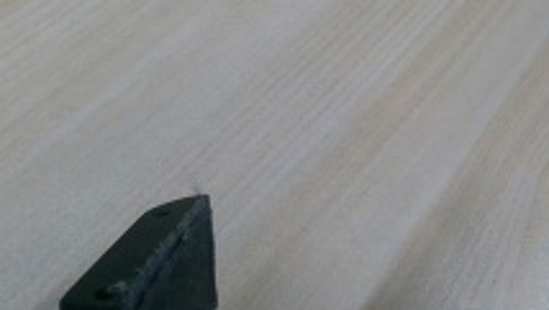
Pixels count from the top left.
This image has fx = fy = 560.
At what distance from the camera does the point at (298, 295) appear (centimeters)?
12.5

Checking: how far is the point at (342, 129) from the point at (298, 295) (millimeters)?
48

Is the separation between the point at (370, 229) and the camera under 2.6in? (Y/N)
N

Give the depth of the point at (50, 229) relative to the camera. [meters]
0.127

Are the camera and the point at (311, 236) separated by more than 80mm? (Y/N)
Y

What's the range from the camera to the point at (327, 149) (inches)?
5.7

